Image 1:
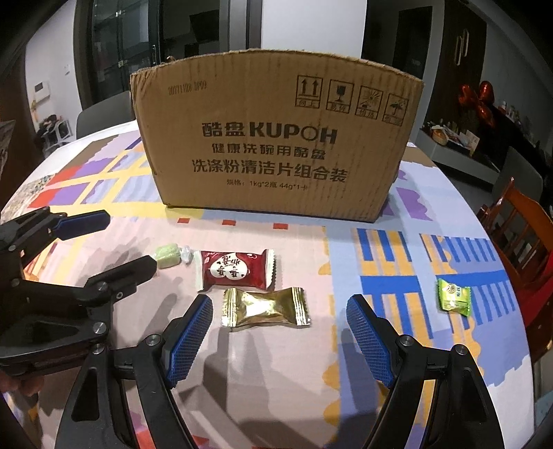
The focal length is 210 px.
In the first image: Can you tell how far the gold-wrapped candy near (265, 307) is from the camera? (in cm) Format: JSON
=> {"answer_cm": 14.0}
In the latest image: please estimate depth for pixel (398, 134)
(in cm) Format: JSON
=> {"answer_cm": 13.1}
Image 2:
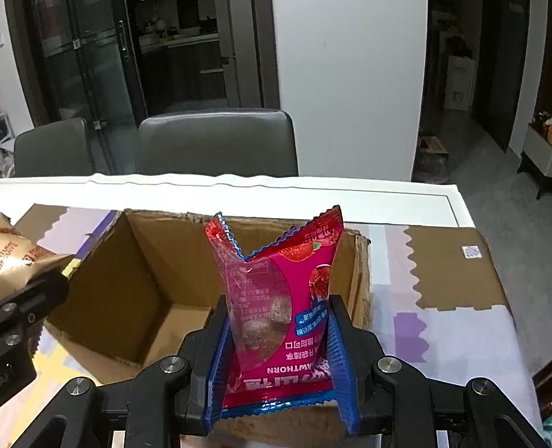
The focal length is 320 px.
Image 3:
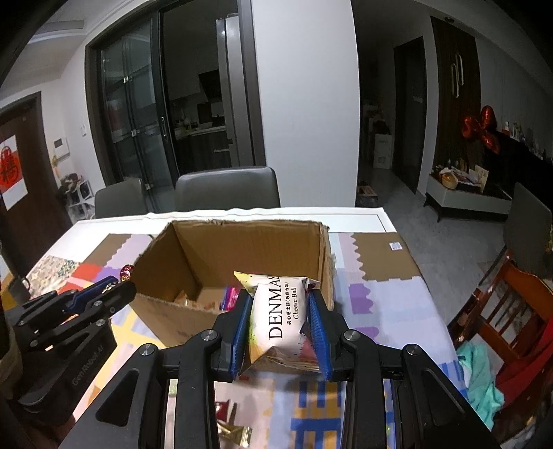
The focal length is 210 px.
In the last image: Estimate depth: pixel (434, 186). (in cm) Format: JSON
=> {"answer_cm": 176.5}
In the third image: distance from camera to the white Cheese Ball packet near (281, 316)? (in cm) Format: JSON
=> {"answer_cm": 8.9}
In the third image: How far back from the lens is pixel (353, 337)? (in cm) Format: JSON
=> {"answer_cm": 7.0}
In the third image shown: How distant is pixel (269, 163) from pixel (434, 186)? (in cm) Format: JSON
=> {"answer_cm": 175.1}
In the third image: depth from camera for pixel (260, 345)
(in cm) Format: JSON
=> {"answer_cm": 8.2}
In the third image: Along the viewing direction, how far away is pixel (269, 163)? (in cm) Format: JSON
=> {"answer_cm": 130.2}
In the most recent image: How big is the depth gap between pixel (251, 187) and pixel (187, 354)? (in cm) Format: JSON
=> {"answer_cm": 59.4}
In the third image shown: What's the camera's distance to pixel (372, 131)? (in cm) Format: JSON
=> {"answer_cm": 292.2}
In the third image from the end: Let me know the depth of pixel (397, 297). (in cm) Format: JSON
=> {"answer_cm": 15.5}
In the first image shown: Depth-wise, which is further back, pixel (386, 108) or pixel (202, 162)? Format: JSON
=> {"answer": "pixel (202, 162)"}
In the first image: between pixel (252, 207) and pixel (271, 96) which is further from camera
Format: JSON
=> {"answer": "pixel (252, 207)"}
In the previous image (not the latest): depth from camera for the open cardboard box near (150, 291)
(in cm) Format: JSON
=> {"answer_cm": 35.1}
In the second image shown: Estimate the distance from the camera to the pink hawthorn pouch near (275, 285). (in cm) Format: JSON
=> {"answer_cm": 9.9}
